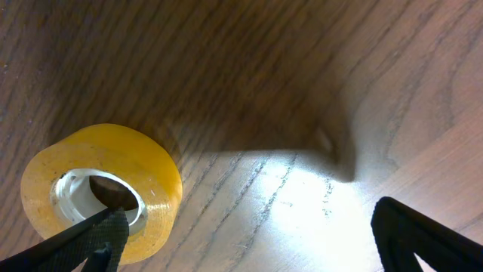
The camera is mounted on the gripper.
1. In a straight line, how far is the tape roll from the fingertips?
1) 5 inches 2) 10 inches 3) 22 inches 4) 2 inches
4
